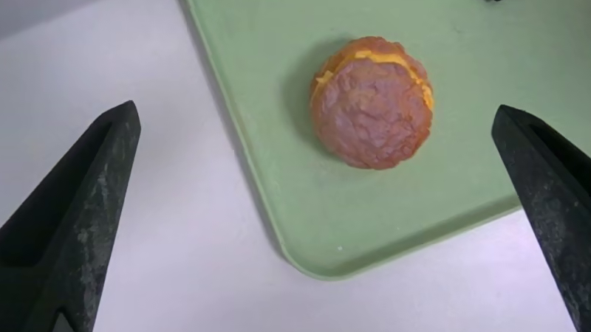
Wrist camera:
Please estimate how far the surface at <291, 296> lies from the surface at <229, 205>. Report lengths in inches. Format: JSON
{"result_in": 2.8}
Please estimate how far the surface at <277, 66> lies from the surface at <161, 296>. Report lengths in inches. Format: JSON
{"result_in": 6.6}
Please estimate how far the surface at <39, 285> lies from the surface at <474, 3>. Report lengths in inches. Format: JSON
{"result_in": 12.5}
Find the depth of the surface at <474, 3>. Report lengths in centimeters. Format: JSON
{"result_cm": 31.4}
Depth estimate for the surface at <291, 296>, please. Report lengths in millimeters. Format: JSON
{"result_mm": 316}
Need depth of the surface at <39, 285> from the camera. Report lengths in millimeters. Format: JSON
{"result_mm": 70}
